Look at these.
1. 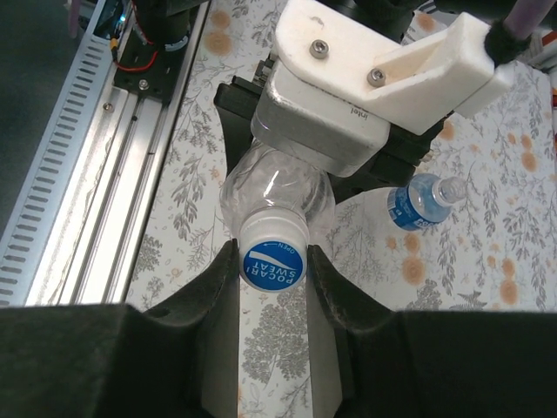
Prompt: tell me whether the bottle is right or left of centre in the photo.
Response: right

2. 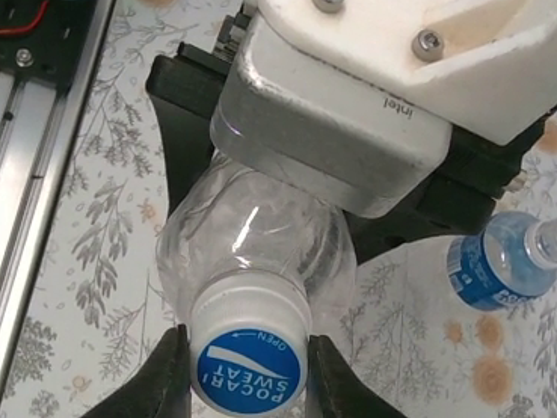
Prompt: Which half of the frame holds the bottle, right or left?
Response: right

